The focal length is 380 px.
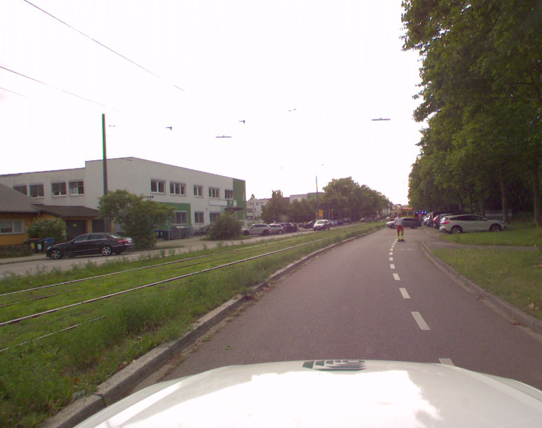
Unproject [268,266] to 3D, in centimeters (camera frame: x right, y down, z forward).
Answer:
(2, 146, 1082)

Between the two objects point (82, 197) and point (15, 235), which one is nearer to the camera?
point (15, 235)

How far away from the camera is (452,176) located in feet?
87.4

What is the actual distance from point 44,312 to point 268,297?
3980mm

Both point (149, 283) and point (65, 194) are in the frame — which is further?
point (65, 194)

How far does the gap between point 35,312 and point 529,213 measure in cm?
5507

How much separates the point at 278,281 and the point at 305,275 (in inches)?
40.7

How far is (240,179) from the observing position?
69.7 metres

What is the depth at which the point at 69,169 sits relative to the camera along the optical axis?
47692mm

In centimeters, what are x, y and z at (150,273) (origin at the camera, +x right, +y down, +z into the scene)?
(-364, 185, 1268)

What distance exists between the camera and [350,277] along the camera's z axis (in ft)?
30.2

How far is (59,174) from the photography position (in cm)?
4845

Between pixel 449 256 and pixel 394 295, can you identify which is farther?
pixel 449 256

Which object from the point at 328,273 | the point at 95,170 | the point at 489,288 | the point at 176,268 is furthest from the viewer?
the point at 95,170

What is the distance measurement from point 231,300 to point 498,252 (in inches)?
363

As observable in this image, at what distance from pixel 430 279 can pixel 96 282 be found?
9.28 meters

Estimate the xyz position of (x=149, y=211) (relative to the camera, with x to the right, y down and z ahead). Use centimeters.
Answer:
(-899, -20, 3103)

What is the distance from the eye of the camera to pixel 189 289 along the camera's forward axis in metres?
8.65

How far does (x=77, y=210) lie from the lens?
4111 cm

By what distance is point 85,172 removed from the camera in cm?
4708

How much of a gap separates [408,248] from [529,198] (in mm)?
41221

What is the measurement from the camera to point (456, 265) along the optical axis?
9442 mm

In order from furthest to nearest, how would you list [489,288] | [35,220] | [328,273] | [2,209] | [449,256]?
[35,220]
[2,209]
[449,256]
[328,273]
[489,288]
